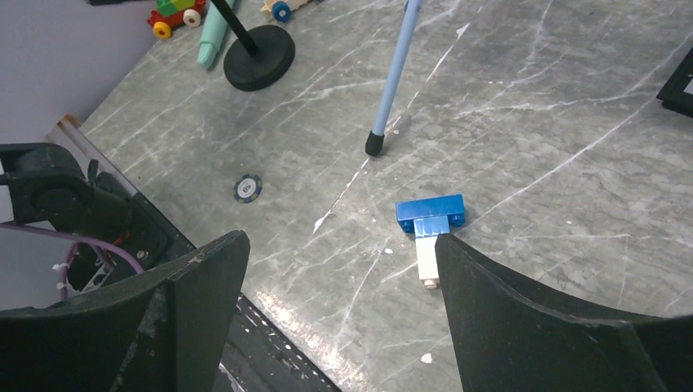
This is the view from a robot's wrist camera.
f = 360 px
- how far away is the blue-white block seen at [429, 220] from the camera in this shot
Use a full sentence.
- In this image, the depth of the blue-white block seen at [429, 220] is roughly 33.5 cm.
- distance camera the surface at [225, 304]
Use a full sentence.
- The depth of the surface at [225, 304] is 12.4 cm.
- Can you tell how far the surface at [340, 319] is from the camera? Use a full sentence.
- The distance from the camera to the surface at [340, 319] is 35.7 cm.
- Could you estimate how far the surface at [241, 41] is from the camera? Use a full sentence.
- The surface at [241, 41] has a depth from the camera of 50.1 cm.
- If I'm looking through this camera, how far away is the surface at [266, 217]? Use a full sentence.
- The camera depth at the surface at [266, 217] is 42.9 cm.
